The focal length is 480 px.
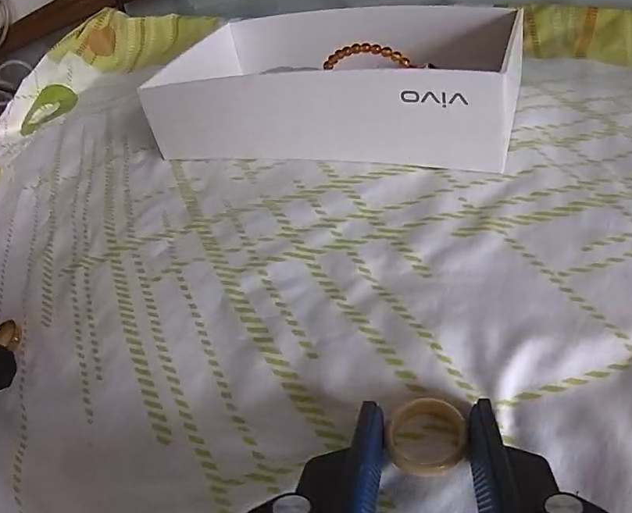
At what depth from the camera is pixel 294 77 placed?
19.5 cm

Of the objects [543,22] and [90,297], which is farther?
[543,22]

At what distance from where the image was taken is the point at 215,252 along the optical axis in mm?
195

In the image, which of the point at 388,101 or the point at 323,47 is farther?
the point at 323,47

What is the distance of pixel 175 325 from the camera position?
172 mm

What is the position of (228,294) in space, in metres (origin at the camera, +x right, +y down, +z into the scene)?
(-0.032, 0.013, 0.175)

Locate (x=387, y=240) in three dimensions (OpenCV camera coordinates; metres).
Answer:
(0.026, -0.006, 0.175)

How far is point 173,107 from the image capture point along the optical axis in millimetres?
235

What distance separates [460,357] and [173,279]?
4.61 inches

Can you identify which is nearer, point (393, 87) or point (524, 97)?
point (393, 87)

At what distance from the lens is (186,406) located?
0.15 metres

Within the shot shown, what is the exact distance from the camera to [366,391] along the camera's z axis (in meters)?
0.13

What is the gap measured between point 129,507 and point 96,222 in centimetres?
16.1

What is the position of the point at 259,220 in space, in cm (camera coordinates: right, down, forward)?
(-2.4, -1.5, 20.1)

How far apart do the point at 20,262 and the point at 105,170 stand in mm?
78

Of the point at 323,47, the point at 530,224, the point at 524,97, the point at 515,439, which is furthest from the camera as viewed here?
the point at 323,47

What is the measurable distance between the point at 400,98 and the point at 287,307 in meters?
0.09

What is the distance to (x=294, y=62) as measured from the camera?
0.956 feet

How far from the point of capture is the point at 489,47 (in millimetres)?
234

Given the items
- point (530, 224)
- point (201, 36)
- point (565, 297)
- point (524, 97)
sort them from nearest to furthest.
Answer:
1. point (565, 297)
2. point (530, 224)
3. point (524, 97)
4. point (201, 36)

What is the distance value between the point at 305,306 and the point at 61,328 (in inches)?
4.58

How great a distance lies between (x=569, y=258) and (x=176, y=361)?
0.461ft

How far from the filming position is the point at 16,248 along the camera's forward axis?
252 mm
